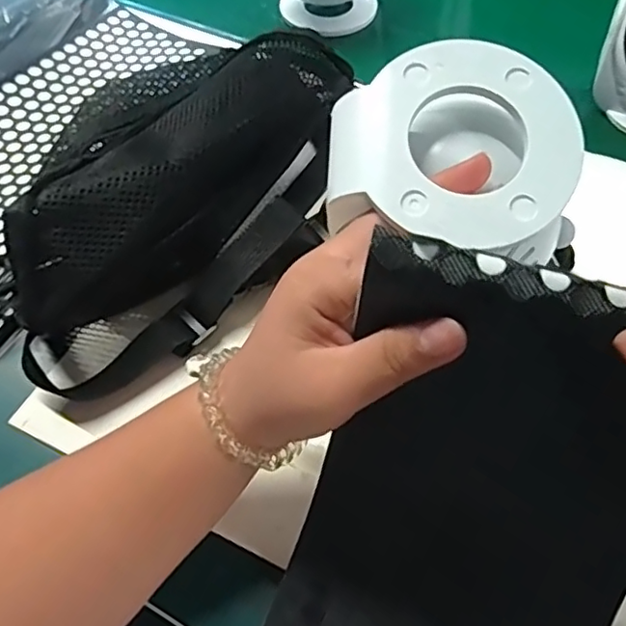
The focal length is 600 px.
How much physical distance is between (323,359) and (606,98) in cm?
37.6

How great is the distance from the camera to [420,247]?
197 mm

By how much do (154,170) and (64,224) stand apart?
56 millimetres

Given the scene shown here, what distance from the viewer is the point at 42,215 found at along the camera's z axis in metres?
0.33

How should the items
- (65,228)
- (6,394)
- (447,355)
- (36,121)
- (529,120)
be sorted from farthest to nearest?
(36,121), (6,394), (65,228), (529,120), (447,355)

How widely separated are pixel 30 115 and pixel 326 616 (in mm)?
415

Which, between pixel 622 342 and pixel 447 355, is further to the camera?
pixel 447 355

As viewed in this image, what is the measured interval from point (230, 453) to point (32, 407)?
164 mm

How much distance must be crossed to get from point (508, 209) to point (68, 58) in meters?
0.43

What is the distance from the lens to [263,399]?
9.27 inches

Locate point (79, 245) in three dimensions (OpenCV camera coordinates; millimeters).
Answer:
(-123, -37, 330)

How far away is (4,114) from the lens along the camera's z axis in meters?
0.47

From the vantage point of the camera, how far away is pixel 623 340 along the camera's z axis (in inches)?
7.15

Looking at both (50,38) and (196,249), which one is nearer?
(196,249)

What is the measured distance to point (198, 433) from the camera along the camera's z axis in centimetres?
25.4

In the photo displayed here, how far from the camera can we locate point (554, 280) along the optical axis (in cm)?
19.3

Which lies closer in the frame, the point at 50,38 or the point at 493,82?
the point at 493,82

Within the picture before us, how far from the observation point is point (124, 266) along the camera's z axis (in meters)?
0.35

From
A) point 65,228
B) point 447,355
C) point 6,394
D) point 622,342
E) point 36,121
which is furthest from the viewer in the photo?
point 36,121

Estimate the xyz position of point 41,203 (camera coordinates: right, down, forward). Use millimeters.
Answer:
(-142, -59, 327)

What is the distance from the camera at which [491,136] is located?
26.1cm

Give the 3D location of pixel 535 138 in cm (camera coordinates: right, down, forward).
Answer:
(9.1, -7.1, 23.3)

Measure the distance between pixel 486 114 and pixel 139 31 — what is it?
0.39 meters
